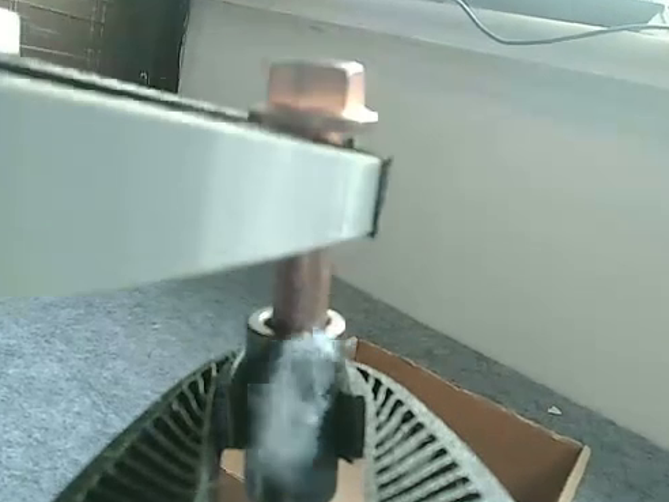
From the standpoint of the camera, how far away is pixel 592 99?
0.442 metres

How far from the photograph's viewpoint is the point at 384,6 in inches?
20.31

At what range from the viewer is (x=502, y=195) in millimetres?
497

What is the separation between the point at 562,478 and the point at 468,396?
0.214ft

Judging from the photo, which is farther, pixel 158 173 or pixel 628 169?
pixel 628 169

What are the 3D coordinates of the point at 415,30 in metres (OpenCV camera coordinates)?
(0.066, -0.179, 0.500)

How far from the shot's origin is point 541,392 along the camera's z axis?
0.486 m

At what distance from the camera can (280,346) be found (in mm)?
105

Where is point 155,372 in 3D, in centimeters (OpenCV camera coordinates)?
(-11.8, 8.0, 40.5)

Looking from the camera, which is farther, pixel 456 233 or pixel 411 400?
pixel 456 233

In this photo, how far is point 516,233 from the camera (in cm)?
49.5

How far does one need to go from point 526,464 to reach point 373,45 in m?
0.378

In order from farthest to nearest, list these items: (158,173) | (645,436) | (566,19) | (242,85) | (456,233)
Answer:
(242,85), (456,233), (645,436), (566,19), (158,173)

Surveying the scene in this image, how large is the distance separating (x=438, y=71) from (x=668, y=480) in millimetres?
349

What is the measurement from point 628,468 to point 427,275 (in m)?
0.218

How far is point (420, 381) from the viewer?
38.5cm

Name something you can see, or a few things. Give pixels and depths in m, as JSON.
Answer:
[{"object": "dark sleeve", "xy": [286, 437], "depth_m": 0.109}]

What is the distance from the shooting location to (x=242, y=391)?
111mm
